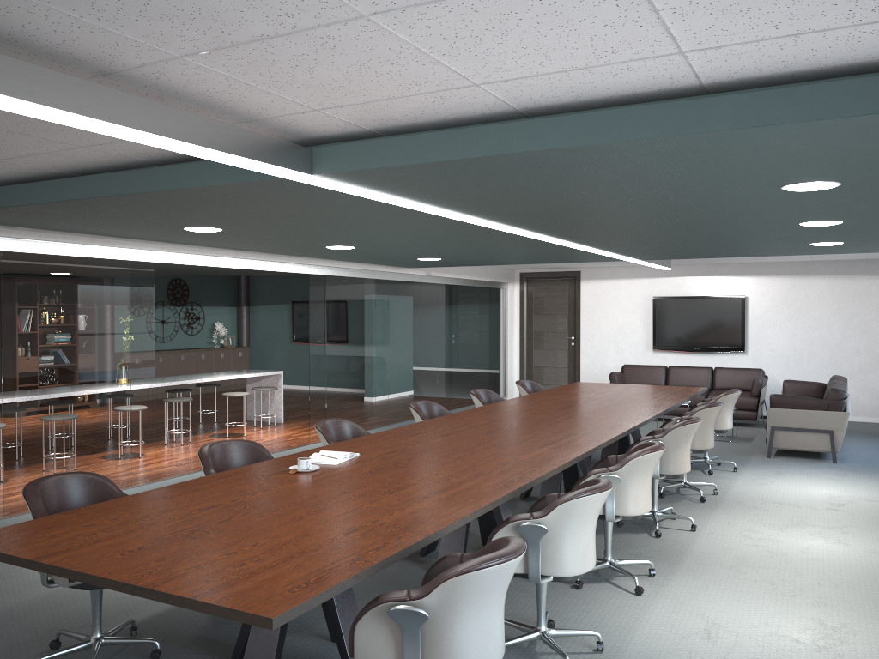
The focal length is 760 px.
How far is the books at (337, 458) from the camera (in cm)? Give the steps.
Opposite edges: (309, 456), (358, 456)
True span: about 25.3 cm
Span in pixels = 358 - 309 = 49 px
Distance = focal length * true span / span in pixels = 760 * 25.3 / 49 = 392.4 cm
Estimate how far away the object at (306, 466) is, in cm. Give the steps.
Opposite edges: (290, 466), (320, 467)
True span: about 14.6 cm
Span in pixels = sqrt((320 - 290)^2 + (467 - 466)^2) = 30 px
Distance = focal length * true span / span in pixels = 760 * 14.6 / 30 = 369.9 cm
